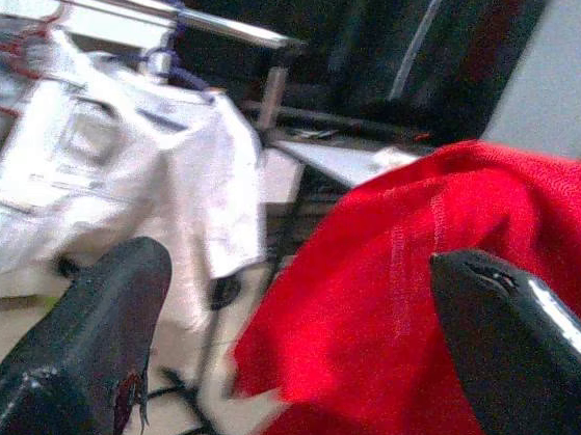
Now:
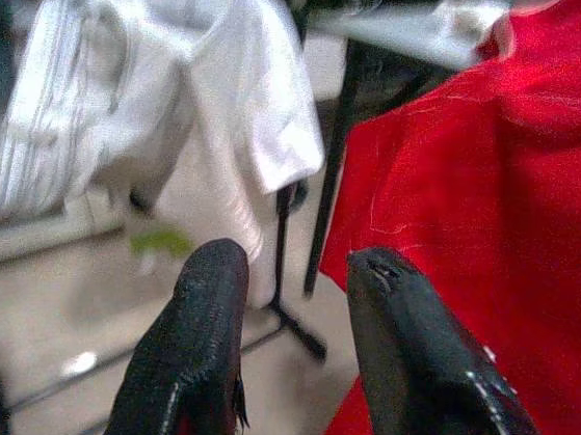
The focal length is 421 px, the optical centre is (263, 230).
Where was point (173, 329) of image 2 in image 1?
on the gripper
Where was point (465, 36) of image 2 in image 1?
hidden
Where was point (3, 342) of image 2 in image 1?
out of view
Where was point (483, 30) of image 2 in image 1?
hidden
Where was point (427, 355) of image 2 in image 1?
on the gripper
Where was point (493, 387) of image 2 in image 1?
on the gripper
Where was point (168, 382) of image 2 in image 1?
on the gripper
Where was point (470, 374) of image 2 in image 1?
on the gripper
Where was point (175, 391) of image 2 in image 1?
on the gripper
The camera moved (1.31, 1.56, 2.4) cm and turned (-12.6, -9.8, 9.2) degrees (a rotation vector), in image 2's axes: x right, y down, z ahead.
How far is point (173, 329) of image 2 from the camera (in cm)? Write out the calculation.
In image 1: it moves with the camera, so can't triangulate
Estimated depth ~ 6.7 cm
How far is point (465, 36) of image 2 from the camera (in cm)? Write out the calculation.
In image 1: hidden, so can't triangulate
Estimated depth ~ 68.4 cm
